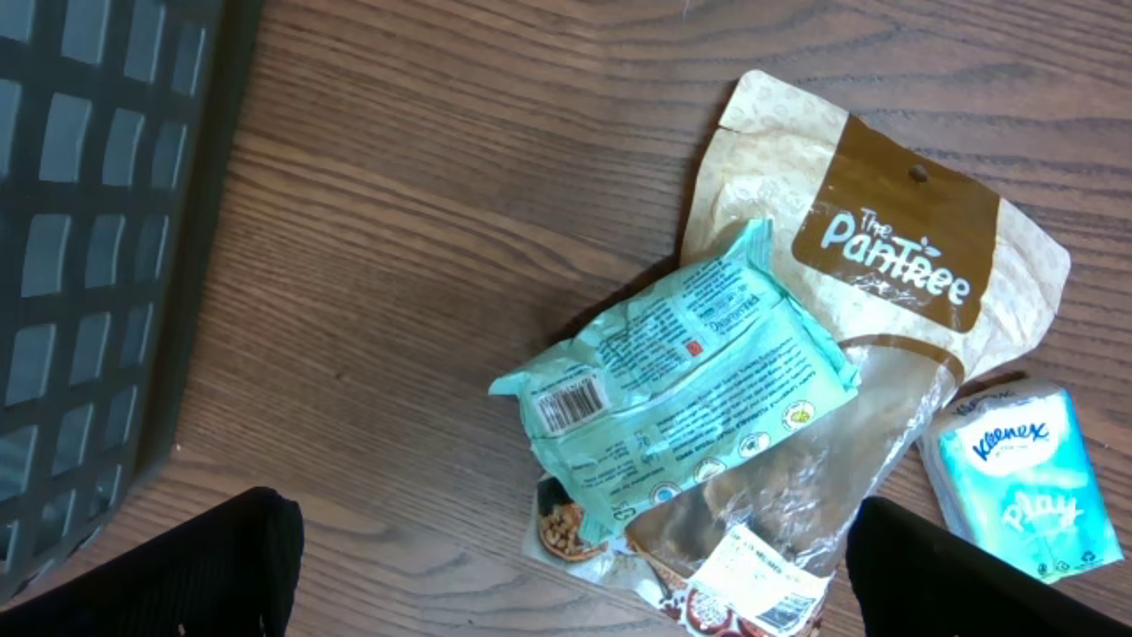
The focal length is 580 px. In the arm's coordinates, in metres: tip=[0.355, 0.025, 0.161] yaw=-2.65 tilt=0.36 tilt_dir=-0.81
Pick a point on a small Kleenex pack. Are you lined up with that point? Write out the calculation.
Small Kleenex pack: at (1012, 476)
Where the gripper would land: (597, 368)
Gap right in the picture ≈ 0.162 m
Gap up in the picture ≈ -0.039 m
Picture right, in the arm's axes = (cos(yaw), sin(yaw)) = (cos(-2.65), sin(-2.65)) = (-0.882, -0.472)
Picture up, in the arm's axes = (-sin(yaw), cos(yaw)) = (0.472, -0.882)
Move = gap right * picture right + gap up * picture up = 0.162 * (-0.882, -0.472) + (-0.039) * (0.472, -0.882) = (-0.161, -0.042) m
Goal = tip + move = (0.355, 0.025) + (-0.161, -0.042) = (0.194, -0.017) m
Length of the move = sqrt((-0.161)^2 + (-0.042)^2) = 0.166 m
Lined up (within 0.02 m)? 0.166 >= 0.02, so no
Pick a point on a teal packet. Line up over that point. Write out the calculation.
Teal packet: at (704, 368)
Where the gripper would land: (597, 368)
Gap right in the picture ≈ 0.040 m
Gap up in the picture ≈ 0.003 m
Picture right, in the arm's axes = (cos(yaw), sin(yaw)) = (cos(-2.65), sin(-2.65)) = (-0.882, -0.472)
Picture up, in the arm's axes = (-sin(yaw), cos(yaw)) = (0.472, -0.882)
Move = gap right * picture right + gap up * picture up = 0.040 * (-0.882, -0.472) + 0.003 * (0.472, -0.882) = (-0.034, -0.022) m
Goal = tip + move = (0.355, 0.025) + (-0.034, -0.022) = (0.321, 0.003) m
Length of the move = sqrt((-0.034)^2 + (-0.022)^2) = 0.040 m
Already lined up (within 0.02 m)? 0.040 >= 0.02, so no
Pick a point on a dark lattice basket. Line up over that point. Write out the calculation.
Dark lattice basket: at (124, 69)
Where the gripper would land: (597, 368)
Gap right in the picture ≈ -0.153 m
Gap up in the picture ≈ 0.102 m
Picture right, in the arm's axes = (cos(yaw), sin(yaw)) = (cos(-2.65), sin(-2.65)) = (-0.882, -0.472)
Picture up, in the arm's axes = (-sin(yaw), cos(yaw)) = (0.472, -0.882)
Move = gap right * picture right + gap up * picture up = -0.153 * (-0.882, -0.472) + 0.102 * (0.472, -0.882) = (0.183, -0.018) m
Goal = tip + move = (0.355, 0.025) + (0.183, -0.018) = (0.538, 0.007) m
Length of the move = sqrt(0.183^2 + (-0.018)^2) = 0.184 m
Already lined up (within 0.02 m)? 0.184 >= 0.02, so no
